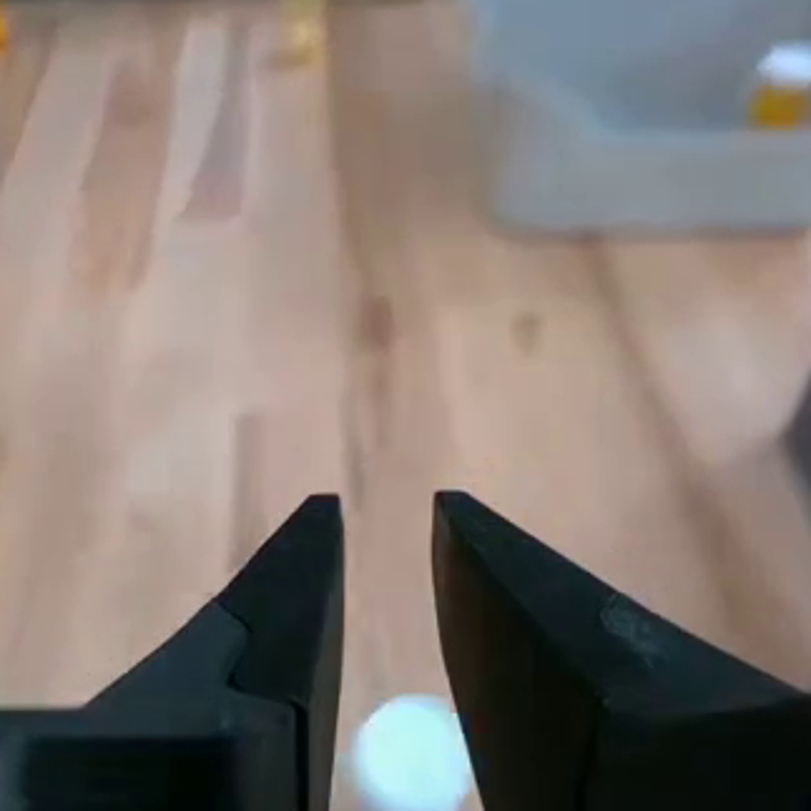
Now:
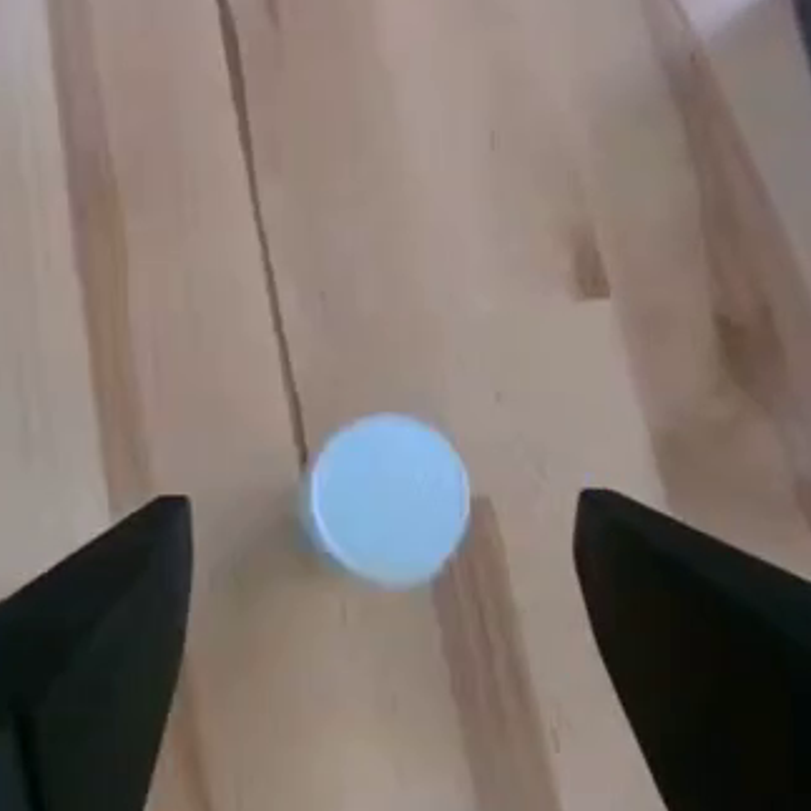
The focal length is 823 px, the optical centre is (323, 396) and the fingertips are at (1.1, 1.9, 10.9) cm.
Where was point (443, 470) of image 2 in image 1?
[452, 741]
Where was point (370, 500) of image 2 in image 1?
[406, 755]
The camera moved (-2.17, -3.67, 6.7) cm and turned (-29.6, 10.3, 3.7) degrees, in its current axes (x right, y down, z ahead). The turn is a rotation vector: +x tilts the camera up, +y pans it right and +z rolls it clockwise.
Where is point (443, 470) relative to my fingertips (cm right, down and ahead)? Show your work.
Same point in image 1: (452, 741)
Lens distortion: small
With the camera's turn undone = (452, 741) rotated by (29.6, -10.3, -3.7) degrees = (303, 291)
Parallax in y = 291 - 470 = -179 px
Pixels from centre = 291 - 396 = -105 px
Depth = (focal length · move down - pixels from centre · move ahead) / parallax = (823 · (-3.67) - (-105) · 6.7) / (-179) = (-3020.41 - (-703.5)) / (-179) = -2316.91 / (-179) = 12.9 cm
Right of the camera = (x - centre x) · depth / focal length = (443 - 323) · 12.9 / 823 = 1.9 cm
Down from the camera = (y - centre y) · depth / focal length = (470 - 396) · 12.9 / 823 = 1.2 cm
From the fingertips = (right, down, depth) - fingertips = (1.9, 1.2, 12.9) - (1.1, 1.9, 10.9) = (0.8, -0.7, 2.0) cm
Between the fingers? no
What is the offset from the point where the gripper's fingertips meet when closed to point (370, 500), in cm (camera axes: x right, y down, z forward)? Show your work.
Same point in image 1: (406, 755)
Lens distortion: small
With the camera's turn undone = (406, 755) rotated by (29.6, -10.3, -3.7) degrees = (262, 307)
Parallax in y = 307 - 500 = -193 px
Pixels from centre = 307 - 396 = -89 px
Depth = (focal length · move down - pixels from centre · move ahead) / parallax = (823 · (-3.67) - (-89) · 6.7) / (-193) = (-3020.41 - (-596.3)) / (-193) = -2424.11 / (-193) = 12.6 cm
Right of the camera = (x - centre x) · depth / focal length = (370 - 323) · 12.6 / 823 = 0.7 cm
Down from the camera = (y - centre y) · depth / focal length = (500 - 396) · 12.6 / 823 = 1.6 cm
From the fingertips = (right, down, depth) - fingertips = (0.7, 1.6, 12.6) - (1.1, 1.9, 10.9) = (-0.4, -0.3, 1.7) cm
Between the fingers? no
